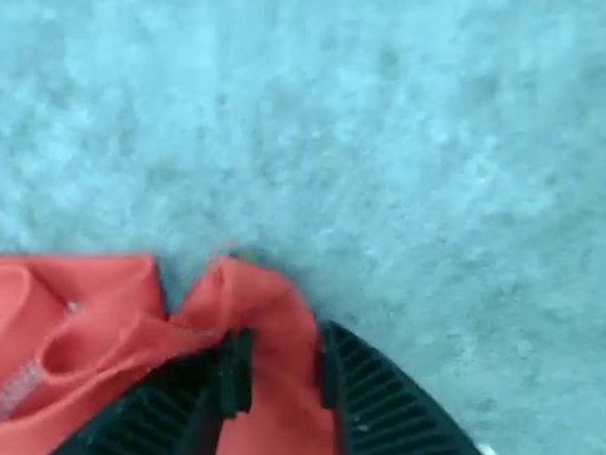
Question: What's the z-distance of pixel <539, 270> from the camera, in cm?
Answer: roughly 12.1 cm

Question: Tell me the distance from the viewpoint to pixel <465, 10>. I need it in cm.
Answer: roughly 10.0 cm

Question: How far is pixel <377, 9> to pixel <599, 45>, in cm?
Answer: roughly 3.9 cm

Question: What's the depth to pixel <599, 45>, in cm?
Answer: roughly 10.4 cm

